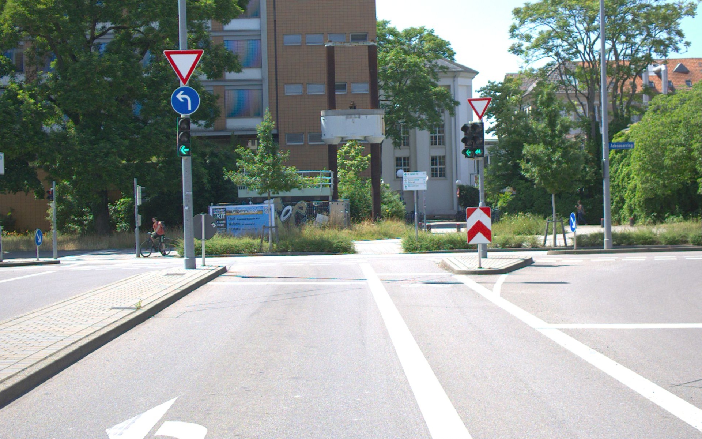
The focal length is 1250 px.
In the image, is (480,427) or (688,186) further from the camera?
(688,186)

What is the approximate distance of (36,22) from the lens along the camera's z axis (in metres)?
61.6

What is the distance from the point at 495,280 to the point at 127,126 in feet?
142

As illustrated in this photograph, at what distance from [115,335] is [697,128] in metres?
46.9

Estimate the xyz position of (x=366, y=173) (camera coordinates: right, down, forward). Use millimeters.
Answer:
(1106, -2594, 79227)

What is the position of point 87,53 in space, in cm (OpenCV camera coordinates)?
(-1313, -808, 6303)

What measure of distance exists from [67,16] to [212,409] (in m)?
56.1

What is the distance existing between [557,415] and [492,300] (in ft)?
35.7

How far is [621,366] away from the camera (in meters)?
11.8

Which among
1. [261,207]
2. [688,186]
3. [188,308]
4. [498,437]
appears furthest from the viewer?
[261,207]

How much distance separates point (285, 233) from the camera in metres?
61.6

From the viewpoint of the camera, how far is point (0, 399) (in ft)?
29.7

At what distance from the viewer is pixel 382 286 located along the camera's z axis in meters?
22.4

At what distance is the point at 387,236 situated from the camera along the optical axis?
2478 inches

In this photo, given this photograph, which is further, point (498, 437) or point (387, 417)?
point (387, 417)

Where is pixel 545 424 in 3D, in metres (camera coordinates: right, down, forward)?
(1.36, 1.44, 8.69)

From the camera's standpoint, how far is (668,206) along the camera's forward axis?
67.4 metres

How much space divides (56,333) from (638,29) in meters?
67.4

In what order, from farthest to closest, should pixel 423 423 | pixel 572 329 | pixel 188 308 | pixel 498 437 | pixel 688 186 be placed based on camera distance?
1. pixel 688 186
2. pixel 188 308
3. pixel 572 329
4. pixel 423 423
5. pixel 498 437

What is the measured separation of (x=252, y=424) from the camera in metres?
8.68

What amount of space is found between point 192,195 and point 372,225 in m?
11.5

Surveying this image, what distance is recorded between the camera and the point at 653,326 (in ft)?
51.3

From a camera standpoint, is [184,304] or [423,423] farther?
[184,304]
